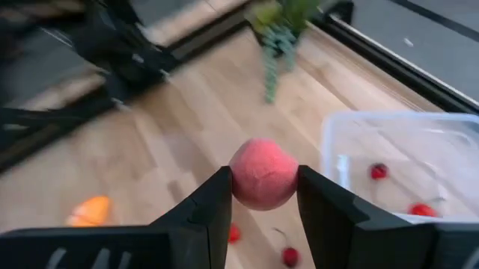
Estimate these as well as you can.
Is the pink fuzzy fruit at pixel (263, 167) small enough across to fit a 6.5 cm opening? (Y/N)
Y.
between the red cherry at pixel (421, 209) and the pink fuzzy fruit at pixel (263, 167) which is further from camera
The red cherry is the farther one.
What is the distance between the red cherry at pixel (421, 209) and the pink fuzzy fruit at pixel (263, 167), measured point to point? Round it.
Estimated: 11 in.
